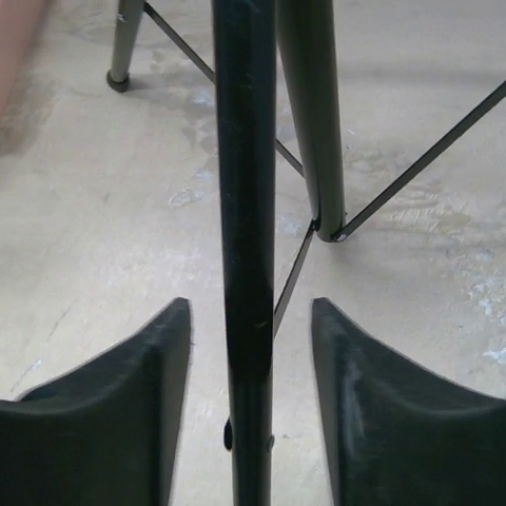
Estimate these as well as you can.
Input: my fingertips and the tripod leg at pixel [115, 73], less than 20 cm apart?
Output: no
